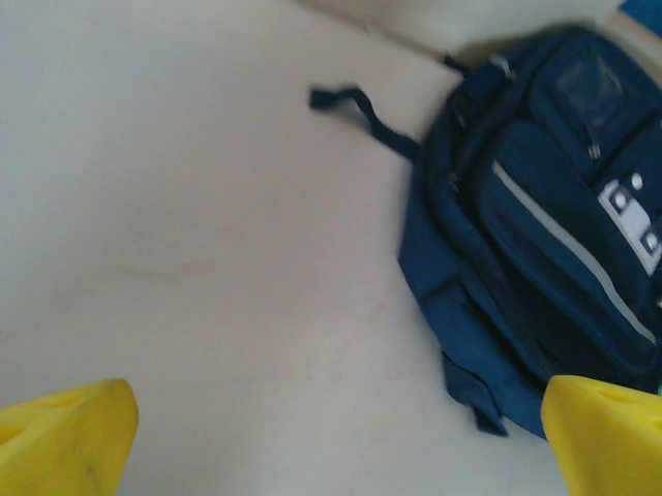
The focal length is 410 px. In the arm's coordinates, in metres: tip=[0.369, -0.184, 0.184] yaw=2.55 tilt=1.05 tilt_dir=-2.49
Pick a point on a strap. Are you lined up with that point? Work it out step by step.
Strap: pixel (323, 100)
Spot straight below the gripper: (195, 434)
Offset right in the picture ≈ 0.067 m
Offset up in the picture ≈ 0.271 m
Picture right, in the arm's axes = (cos(yaw), sin(yaw)) = (cos(2.55), sin(2.55)) = (-0.830, 0.558)
Picture up, in the arm's axes = (-sin(yaw), cos(yaw)) = (-0.558, -0.830)
Move = offset right × picture right + offset up × picture up = 0.067 × (-0.830, 0.558) + 0.271 × (-0.558, -0.830) = (-0.207, -0.188) m
Goal = tip + move = (0.369, -0.184) + (-0.207, -0.188) = (0.162, -0.372) m
Length of the move = √((-0.207)² + (-0.188)²) = 0.280 m
Lined up (within 0.02 m)? 0.280 ≥ 0.02, so no
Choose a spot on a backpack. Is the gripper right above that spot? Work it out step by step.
Backpack: pixel (532, 248)
Spot straight below the gripper: (195, 434)
Offset right in the picture ≈ 0.237 m
Offset up in the picture ≈ 0.141 m
Picture right, in the arm's axes = (cos(yaw), sin(yaw)) = (cos(2.55), sin(2.55)) = (-0.830, 0.558)
Picture up, in the arm's axes = (-sin(yaw), cos(yaw)) = (-0.558, -0.830)
Move = offset right × picture right + offset up × picture up = 0.237 × (-0.830, 0.558) + 0.141 × (-0.558, -0.830) = (-0.275, 0.015) m
Goal = tip + move = (0.369, -0.184) + (-0.275, 0.015) = (0.094, -0.169) m
Length of the move = √((-0.275)² + 0.015²) = 0.275 m
Lined up (within 0.02 m)? 0.275 ≥ 0.02, so no
